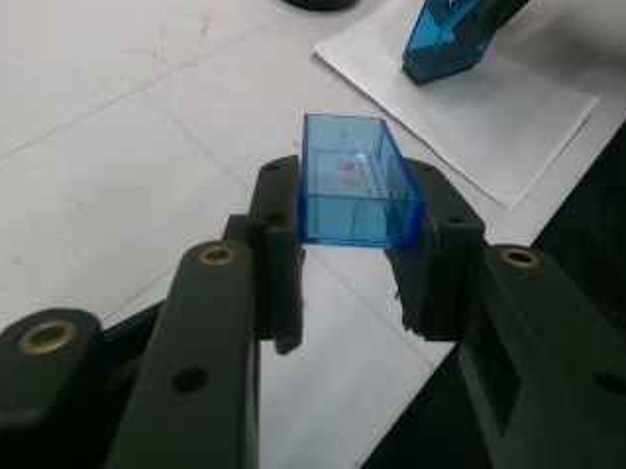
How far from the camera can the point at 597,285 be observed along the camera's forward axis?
23.6cm

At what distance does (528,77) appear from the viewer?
27.9 centimetres

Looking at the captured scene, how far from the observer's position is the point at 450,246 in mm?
85

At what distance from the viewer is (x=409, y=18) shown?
0.286 meters

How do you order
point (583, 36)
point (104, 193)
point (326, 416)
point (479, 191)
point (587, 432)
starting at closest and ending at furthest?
point (587, 432), point (326, 416), point (104, 193), point (479, 191), point (583, 36)

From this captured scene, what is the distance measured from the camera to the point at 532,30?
1.007ft

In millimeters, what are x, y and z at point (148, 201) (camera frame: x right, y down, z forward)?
(-75, -15, 193)

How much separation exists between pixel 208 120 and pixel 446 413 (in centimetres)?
17.7

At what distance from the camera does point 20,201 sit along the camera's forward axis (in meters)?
0.183

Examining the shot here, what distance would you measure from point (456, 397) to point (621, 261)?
147mm

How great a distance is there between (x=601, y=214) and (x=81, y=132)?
0.300 meters

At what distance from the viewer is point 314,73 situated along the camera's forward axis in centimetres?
24.9

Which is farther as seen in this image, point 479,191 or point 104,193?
point 479,191

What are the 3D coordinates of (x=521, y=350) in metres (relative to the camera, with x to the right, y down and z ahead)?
(0.031, 0.017, 0.063)

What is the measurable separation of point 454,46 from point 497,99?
1.82 inches

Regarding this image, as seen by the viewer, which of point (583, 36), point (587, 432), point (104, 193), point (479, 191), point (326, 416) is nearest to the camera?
point (587, 432)

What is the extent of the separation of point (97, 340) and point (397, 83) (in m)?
0.233

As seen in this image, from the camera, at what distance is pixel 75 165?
0.642 feet

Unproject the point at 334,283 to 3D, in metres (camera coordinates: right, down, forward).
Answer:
(0.010, 0.022, 0.190)

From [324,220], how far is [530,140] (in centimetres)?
20.9

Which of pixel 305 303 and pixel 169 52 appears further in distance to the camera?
pixel 169 52

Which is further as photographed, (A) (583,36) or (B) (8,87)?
(A) (583,36)

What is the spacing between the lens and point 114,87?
0.724 feet
